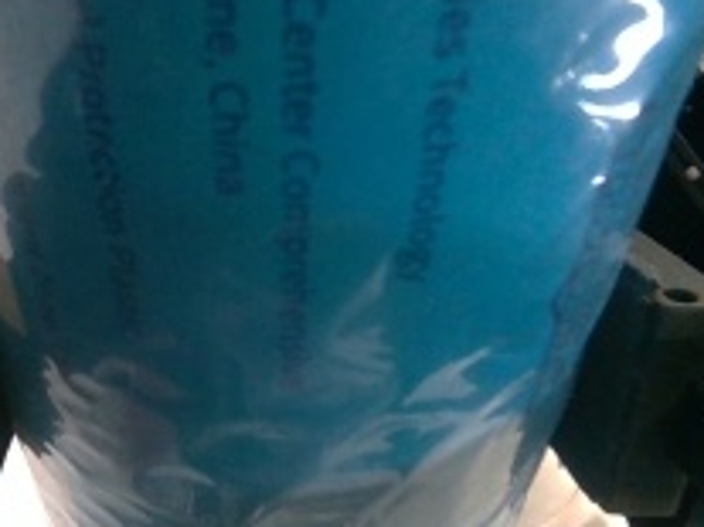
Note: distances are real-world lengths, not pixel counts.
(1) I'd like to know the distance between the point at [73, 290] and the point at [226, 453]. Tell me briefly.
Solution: Roughly 2 cm.
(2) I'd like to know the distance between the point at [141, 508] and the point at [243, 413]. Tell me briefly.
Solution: Roughly 2 cm.
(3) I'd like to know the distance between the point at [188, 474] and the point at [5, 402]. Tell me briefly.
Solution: Roughly 3 cm.
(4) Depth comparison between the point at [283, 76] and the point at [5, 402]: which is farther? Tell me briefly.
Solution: The point at [5, 402].
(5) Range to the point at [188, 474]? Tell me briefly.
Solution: The camera is 7 cm from the point at [188, 474].
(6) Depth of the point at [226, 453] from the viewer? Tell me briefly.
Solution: Around 7 cm.
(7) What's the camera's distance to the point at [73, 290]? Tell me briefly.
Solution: Around 6 cm.
